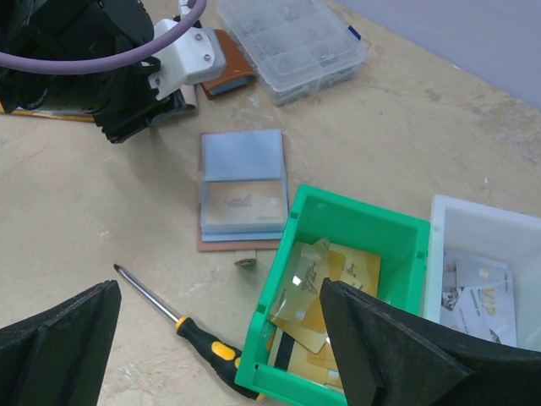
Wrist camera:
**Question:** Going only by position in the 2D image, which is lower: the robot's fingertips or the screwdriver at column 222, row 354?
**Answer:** The screwdriver at column 222, row 354.

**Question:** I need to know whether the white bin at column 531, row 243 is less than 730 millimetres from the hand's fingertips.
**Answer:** Yes.

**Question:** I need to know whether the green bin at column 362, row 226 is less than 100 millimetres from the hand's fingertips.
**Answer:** No.

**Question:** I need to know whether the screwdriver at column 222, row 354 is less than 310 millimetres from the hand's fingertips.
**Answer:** Yes.

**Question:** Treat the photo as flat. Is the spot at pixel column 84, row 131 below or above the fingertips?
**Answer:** Above.

